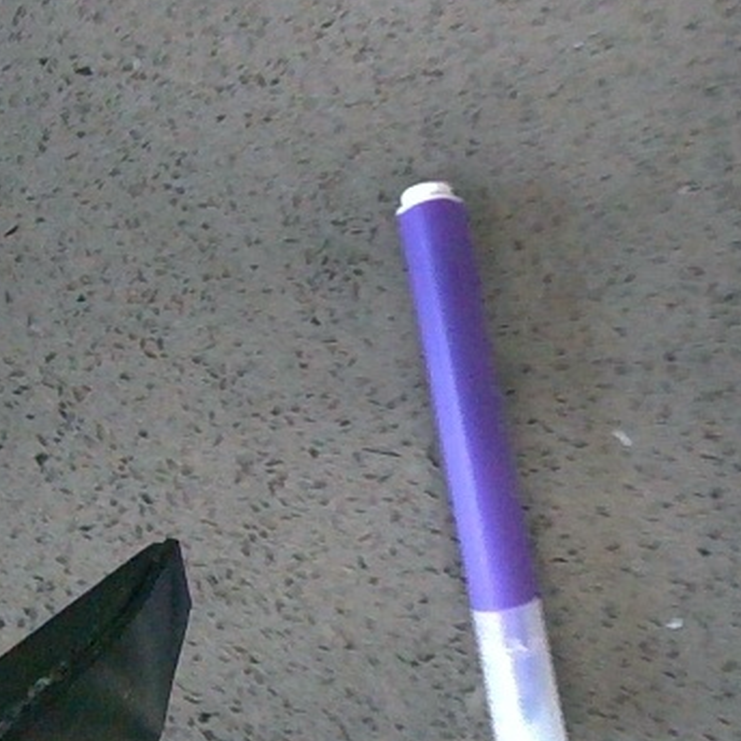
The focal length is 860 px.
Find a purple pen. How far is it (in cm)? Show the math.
Pixel: (477, 455)
Opposite edges: (446, 485), (516, 471)
Apparent span = √((516 - 446)² + (485 - 471)²) = 71 px
Real span ≈ 1.5 cm
Distance from the camera = focal length · real span / apparent span = 860 · 1.5 / 71 = 18.2 cm
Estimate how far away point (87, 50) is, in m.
0.20
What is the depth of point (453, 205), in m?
0.19
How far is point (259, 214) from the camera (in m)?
0.20
